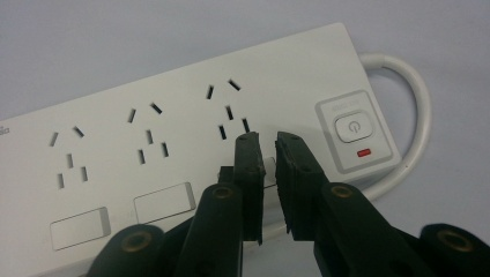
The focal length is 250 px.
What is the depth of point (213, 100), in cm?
13.4
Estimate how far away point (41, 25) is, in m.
0.178
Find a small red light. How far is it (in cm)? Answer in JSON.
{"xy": [363, 152], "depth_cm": 12.3}
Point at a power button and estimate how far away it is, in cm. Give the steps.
Pixel: (353, 125)
Opposite edges: (338, 132), (370, 122)
Apparent size = √((370 − 338)² + (132 − 122)²) = 34 px
Physical size ≈ 1.7 cm
Distance = focal length × physical size / apparent size = 250 × 1.7 / 34 = 12.5 cm
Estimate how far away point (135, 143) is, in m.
0.132
